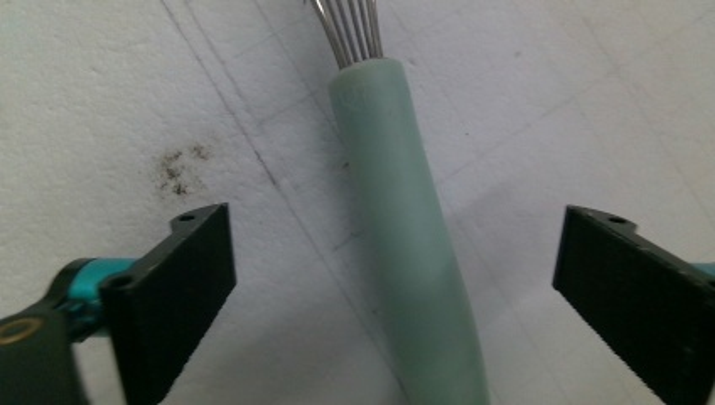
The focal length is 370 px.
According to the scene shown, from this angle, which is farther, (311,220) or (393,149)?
(311,220)

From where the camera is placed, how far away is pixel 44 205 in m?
0.110

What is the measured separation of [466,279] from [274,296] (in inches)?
2.45

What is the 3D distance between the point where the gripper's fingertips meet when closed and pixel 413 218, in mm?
18

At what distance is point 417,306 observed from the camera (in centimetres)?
9.7

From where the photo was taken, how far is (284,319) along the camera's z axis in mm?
114

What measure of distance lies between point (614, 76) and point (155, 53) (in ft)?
0.515

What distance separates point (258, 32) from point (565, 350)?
5.77 inches

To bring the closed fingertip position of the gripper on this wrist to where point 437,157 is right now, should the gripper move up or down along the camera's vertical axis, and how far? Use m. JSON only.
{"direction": "up", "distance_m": 0.022}

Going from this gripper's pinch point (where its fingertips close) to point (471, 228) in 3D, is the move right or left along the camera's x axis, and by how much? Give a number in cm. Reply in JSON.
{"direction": "right", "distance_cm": 2.8}

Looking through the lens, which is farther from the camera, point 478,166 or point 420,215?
point 478,166

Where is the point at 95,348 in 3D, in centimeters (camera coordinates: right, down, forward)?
(-7.0, 3.9, 9.6)

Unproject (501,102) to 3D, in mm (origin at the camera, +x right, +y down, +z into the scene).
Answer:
(49, -35, 125)

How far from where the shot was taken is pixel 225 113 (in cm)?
11.7

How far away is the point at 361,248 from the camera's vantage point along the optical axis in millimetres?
118

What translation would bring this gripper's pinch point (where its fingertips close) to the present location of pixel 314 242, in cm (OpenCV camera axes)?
(-2.3, 0.5, 0.3)

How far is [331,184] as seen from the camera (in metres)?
0.119

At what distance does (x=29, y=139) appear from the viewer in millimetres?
111

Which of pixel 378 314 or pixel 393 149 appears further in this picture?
pixel 378 314

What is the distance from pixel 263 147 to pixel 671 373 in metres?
0.111

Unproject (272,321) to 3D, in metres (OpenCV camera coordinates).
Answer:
(-0.027, 0.037, 0.114)

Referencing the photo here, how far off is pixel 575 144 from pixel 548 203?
0.023 meters

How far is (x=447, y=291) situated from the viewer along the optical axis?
97 millimetres

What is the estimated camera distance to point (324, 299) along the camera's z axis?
0.380 feet

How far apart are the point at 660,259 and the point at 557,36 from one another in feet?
0.315
